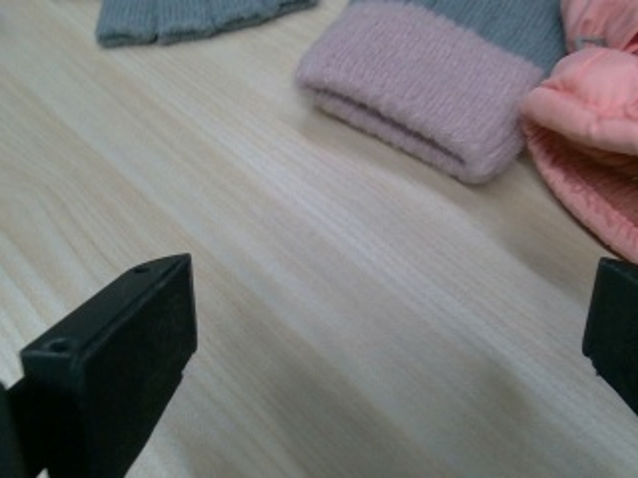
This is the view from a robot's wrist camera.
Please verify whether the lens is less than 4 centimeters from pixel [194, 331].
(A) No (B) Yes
A
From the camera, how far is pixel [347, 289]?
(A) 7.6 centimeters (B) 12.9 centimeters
B
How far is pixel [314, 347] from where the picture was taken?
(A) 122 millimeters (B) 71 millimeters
A
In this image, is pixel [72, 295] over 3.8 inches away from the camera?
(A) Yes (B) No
A
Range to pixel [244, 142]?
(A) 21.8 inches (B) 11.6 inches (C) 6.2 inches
C
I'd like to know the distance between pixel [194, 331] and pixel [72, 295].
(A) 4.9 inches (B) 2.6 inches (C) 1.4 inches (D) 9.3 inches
B
